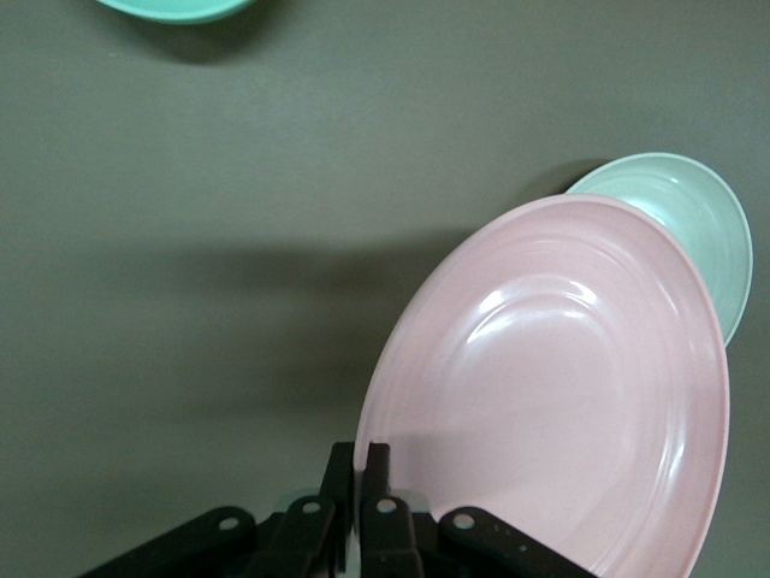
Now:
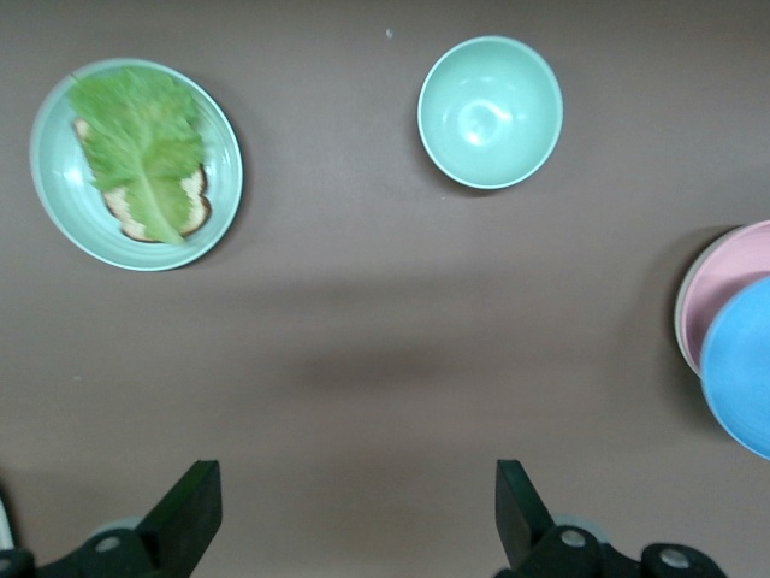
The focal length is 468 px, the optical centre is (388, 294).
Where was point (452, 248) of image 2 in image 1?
[137, 156]
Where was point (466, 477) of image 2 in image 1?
hidden
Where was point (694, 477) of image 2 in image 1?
hidden
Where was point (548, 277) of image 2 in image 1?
[314, 225]
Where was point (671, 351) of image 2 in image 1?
hidden
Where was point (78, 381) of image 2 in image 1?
out of view
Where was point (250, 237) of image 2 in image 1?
out of view
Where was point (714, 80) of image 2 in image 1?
out of view
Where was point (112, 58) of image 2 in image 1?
out of view
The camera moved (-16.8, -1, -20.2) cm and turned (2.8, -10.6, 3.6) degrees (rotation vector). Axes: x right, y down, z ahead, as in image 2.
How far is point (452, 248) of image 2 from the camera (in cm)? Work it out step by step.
Same point in image 1: (137, 156)
Lens distortion: small
With the camera's turn undone = (137, 156) rotated by (-2.8, 10.6, -3.6) degrees = (235, 202)
Parallax in x = 235 − 452 = -217 px
Pixels from centre = 235 − 388 = -153 px
Depth = (focal length × move right − pixels from centre × move ahead) / parallax = (468 × (-16.8) − (-153) × (-20.2)) / (-217) = (-7862.4 − 3090.6) / (-217) = -10953 / (-217) = 50.5 cm
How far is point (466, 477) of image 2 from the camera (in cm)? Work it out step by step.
Same point in image 1: hidden, so can't triangulate
Depth by eye ≈ 54.5 cm
